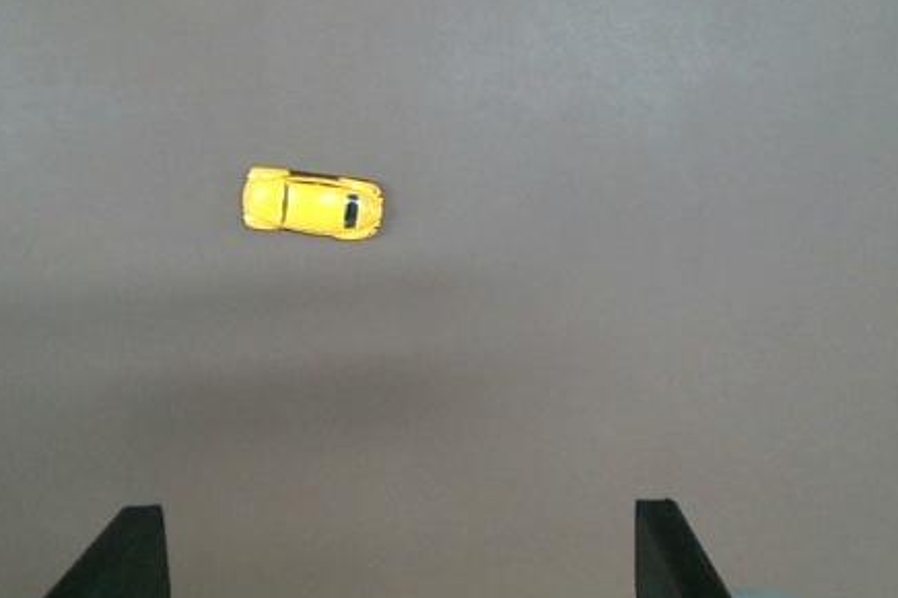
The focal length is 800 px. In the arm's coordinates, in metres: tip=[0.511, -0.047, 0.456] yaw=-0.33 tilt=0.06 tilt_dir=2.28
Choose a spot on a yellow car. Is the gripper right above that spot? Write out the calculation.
Yellow car: pixel (283, 198)
Spot straight below the gripper: (466, 249)
Offset right in the picture ~ -0.131 m
Offset up in the picture ~ 0.043 m
Picture right, in the arm's axes = (cos(yaw), sin(yaw)) = (cos(-0.33), sin(-0.33)) = (0.946, -0.324)
Picture up, in the arm's axes = (-sin(yaw), cos(yaw)) = (0.324, 0.946)
Move = offset right * picture right + offset up * picture up = -0.131 * (0.946, -0.324) + 0.043 * (0.324, 0.946) = (-0.110, 0.083) m
Goal = tip + move = (0.511, -0.047) + (-0.110, 0.083) = (0.401, 0.036) m
Length of the move = sqrt((-0.110)**2 + 0.083**2) = 0.138 m
Lined up (within 0.02 m)? 0.138 >= 0.02, so no
